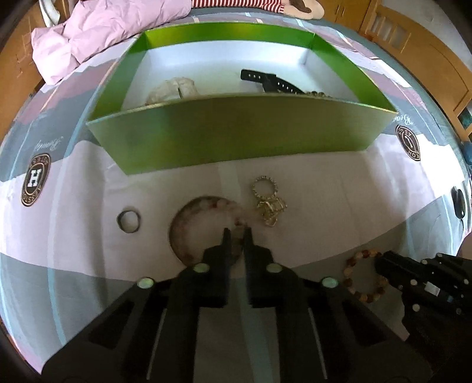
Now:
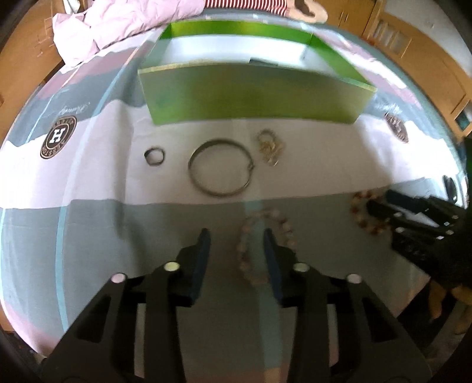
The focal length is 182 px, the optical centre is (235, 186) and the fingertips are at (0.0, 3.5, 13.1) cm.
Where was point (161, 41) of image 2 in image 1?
[132, 57]
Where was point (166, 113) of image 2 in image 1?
[137, 162]
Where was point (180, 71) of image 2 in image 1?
[151, 112]
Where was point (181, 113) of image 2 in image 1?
[156, 161]
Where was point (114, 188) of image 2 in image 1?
[92, 261]
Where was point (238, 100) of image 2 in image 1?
[226, 138]
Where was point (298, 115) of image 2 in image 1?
[301, 149]
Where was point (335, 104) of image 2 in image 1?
[345, 131]
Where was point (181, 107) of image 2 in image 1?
[156, 153]
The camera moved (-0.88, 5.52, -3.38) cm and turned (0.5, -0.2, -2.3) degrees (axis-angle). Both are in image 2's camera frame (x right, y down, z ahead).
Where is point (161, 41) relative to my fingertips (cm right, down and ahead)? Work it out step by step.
Match in image 1: (132, 57)
Lens distortion: too large to triangulate
Estimated depth ≈ 17.1 cm
Right of the camera ≈ -10.0 cm
Down from the camera ≈ -19.6 cm
Offset = (right, down, depth) − fingertips = (-10.0, -19.6, 17.1) − (0.0, 3.5, 13.1) = (-10.0, -23.1, 4.0) cm
Would the fingertips close on that exact spot? no
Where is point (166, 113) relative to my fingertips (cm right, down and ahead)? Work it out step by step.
Match in image 1: (137, 162)
Lens distortion: too large to triangulate
Estimated depth ≈ 16.8 cm
Right of the camera ≈ -7.2 cm
Down from the camera ≈ -7.7 cm
Offset = (right, down, depth) − fingertips = (-7.2, -7.7, 16.8) − (0.0, 3.5, 13.1) = (-7.2, -11.2, 3.7) cm
Would the fingertips close on that exact spot? no
